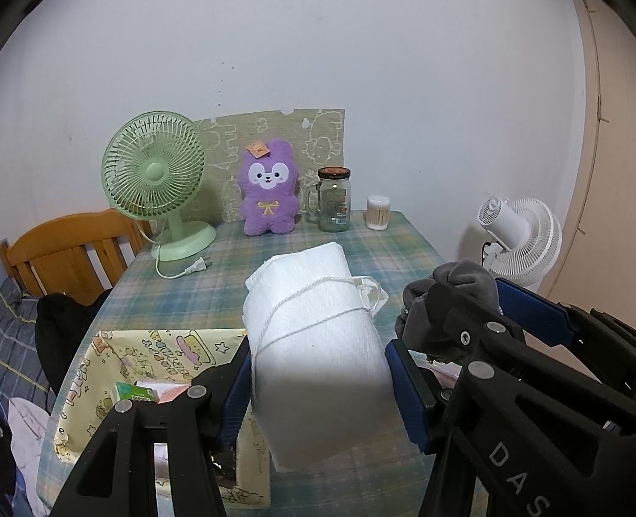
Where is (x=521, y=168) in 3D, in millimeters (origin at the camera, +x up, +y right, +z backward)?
(338, 727, -697)

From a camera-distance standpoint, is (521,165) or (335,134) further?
(521,165)

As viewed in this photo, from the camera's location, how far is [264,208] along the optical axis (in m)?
0.573

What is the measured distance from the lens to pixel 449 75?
530 mm

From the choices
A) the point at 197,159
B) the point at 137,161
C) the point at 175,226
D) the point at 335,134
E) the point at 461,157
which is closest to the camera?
the point at 137,161

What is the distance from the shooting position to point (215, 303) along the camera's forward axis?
0.407 meters

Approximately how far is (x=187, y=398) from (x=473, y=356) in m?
0.089

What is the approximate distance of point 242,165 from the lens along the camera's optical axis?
22.81 inches

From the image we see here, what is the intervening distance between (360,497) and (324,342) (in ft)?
0.672

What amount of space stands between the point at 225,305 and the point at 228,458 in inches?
10.57

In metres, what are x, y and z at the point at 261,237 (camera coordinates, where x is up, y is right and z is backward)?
(0.049, -0.132, -0.600)

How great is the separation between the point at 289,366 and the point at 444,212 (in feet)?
2.647

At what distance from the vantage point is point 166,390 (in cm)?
25.2

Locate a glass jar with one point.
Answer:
(333, 200)

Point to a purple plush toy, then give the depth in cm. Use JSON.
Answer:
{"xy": [270, 188], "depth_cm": 56.3}

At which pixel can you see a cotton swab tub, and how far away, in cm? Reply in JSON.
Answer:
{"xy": [378, 212], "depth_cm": 60.0}

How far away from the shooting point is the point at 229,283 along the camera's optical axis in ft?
1.493

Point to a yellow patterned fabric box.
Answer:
[105,380]

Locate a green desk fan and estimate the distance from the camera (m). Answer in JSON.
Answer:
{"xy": [156, 180], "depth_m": 0.398}

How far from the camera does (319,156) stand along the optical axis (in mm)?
634

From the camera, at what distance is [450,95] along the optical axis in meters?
0.564

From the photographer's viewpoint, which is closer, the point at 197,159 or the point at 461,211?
the point at 197,159
